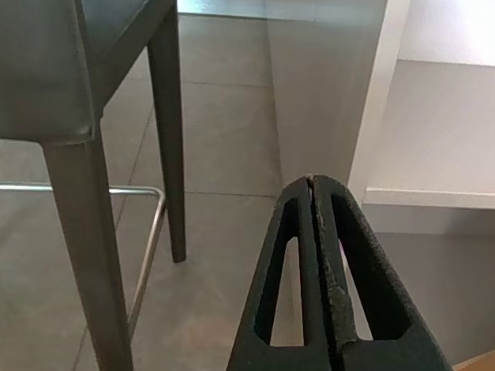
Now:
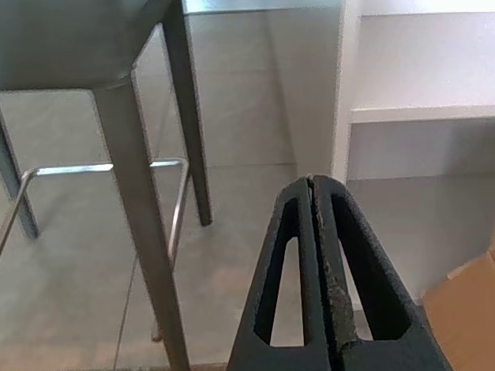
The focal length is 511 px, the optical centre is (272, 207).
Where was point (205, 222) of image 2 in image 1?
[178, 258]
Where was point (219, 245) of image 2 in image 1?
[191, 287]
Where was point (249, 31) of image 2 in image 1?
[246, 41]
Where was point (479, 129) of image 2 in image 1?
hidden
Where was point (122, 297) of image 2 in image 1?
[75, 343]
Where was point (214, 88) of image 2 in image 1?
[202, 100]
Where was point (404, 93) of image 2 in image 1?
[429, 171]
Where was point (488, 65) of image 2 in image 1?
out of view
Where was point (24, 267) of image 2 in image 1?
out of view
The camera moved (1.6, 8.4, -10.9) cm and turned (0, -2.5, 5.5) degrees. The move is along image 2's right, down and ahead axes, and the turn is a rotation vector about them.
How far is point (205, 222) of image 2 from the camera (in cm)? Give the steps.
In image 1: (178, 258)
Lens distortion: small
Corrected for the turn = (178, 258) rotated by (0, 2.5, -5.5) degrees = (206, 265)
Disparity in y = 265 - 222 = 43 px
Pixels from centre = 265 - 207 = 58 px
Depth = (focal length * move down - pixels from centre * move ahead) / disparity = (511 * 8.4 - 58 * (-10.9)) / 43 = (4292.4 - (-632.2)) / 43 = 4924.6 / 43 = 114.5 cm
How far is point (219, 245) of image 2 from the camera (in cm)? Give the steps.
In image 1: (191, 287)
Lens distortion: small
Corrected for the turn = (191, 287) rotated by (0, 2.5, -5.5) degrees = (222, 293)
Disparity in y = 293 - 245 = 48 px
Pixels from centre = 293 - 207 = 86 px
Depth = (focal length * move down - pixels from centre * move ahead) / disparity = (511 * 8.4 - 86 * (-10.9)) / 48 = (4292.4 - (-937.4)) / 48 = 5229.8 / 48 = 109.0 cm
